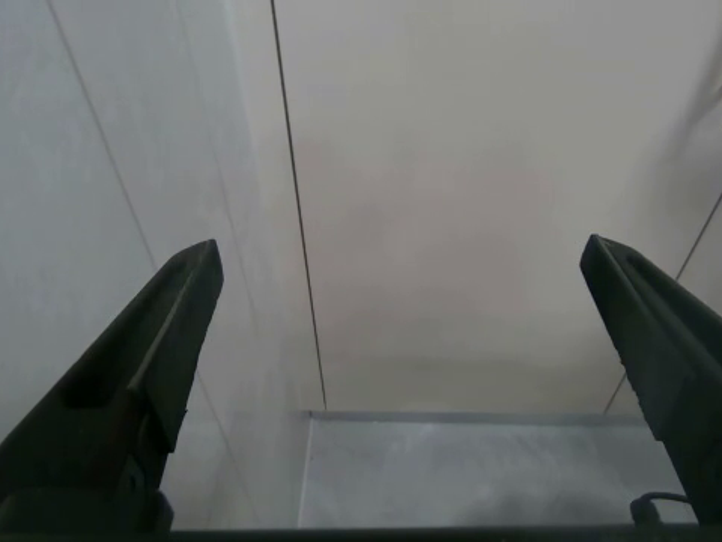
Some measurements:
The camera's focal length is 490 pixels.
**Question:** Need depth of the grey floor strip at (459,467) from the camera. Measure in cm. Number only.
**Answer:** 68.0

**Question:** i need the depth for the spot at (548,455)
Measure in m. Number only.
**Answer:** 0.693

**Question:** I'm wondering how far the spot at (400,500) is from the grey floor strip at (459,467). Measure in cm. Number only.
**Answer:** 9.7

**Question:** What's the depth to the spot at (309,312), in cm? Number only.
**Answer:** 57.2

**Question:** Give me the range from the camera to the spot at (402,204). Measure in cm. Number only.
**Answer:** 47.1

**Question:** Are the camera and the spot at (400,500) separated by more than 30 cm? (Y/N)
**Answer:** Y

